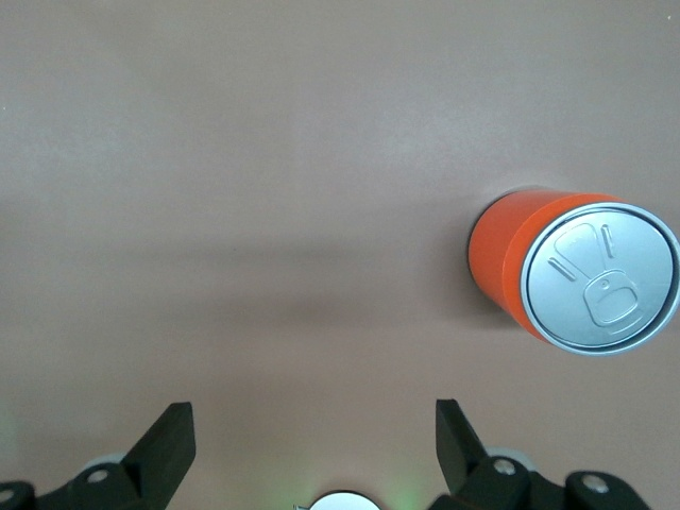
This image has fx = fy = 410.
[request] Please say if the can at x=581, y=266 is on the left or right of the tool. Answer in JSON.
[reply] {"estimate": "right"}
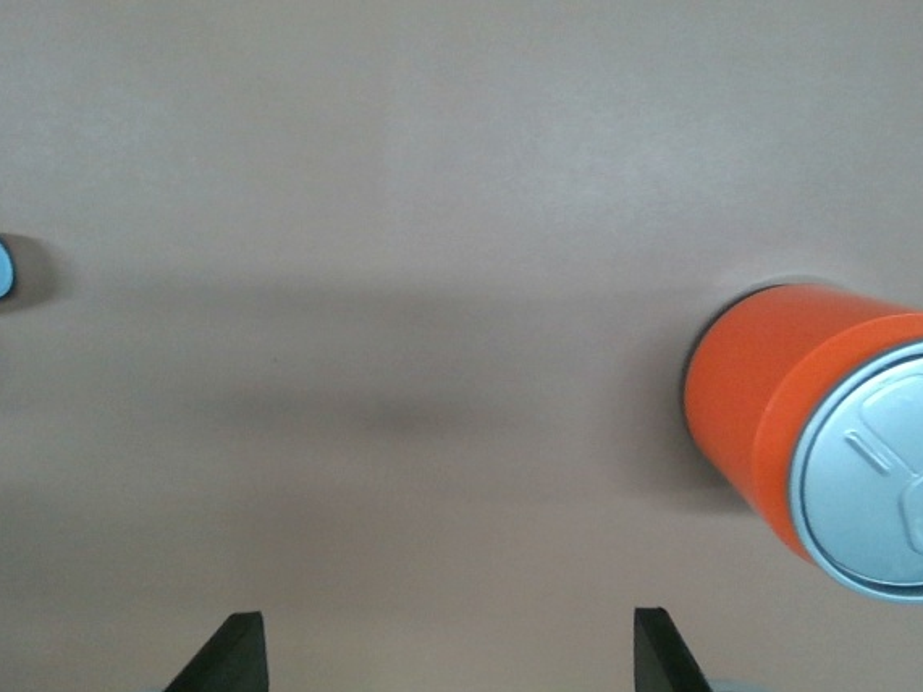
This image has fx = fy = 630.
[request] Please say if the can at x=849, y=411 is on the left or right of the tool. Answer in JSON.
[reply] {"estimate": "right"}
